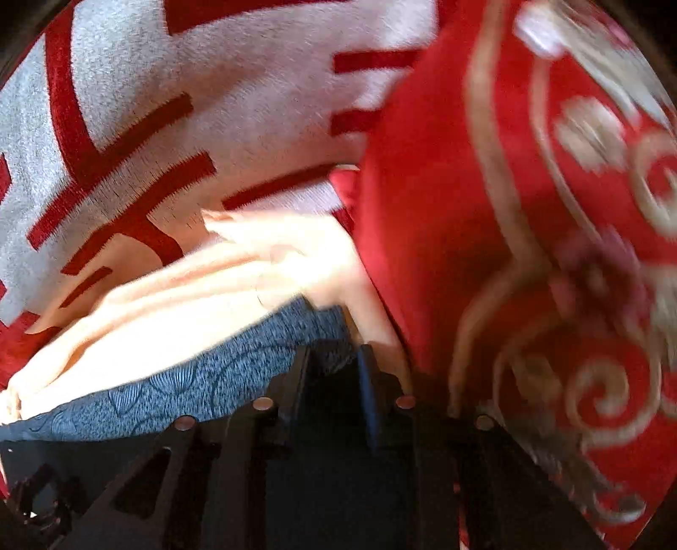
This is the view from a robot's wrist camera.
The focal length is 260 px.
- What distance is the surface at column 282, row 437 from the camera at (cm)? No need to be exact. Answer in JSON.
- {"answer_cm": 7}
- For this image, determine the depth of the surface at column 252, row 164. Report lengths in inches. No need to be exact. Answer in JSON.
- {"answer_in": 6}
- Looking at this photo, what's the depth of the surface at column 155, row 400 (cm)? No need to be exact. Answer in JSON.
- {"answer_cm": 12}
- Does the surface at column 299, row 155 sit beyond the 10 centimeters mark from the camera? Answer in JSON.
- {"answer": true}
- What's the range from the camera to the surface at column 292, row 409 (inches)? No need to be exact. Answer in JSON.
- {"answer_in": 3}
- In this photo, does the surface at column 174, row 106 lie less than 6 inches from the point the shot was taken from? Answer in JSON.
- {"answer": true}
